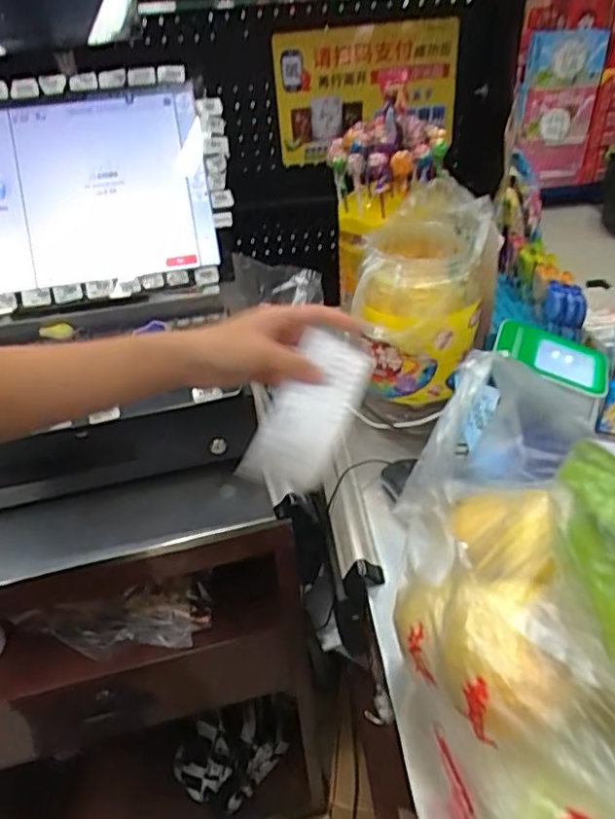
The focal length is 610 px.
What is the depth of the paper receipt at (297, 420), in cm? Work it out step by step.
Opposite edges: (345, 334), (275, 481)
Actual span ≈ 13.3 cm
Span in the image = √((345 - 275)² + (481 - 334)²) = 163 px
Depth = focal length × actual span / span in the image = 610 × 13.3 / 163 = 49.8 cm
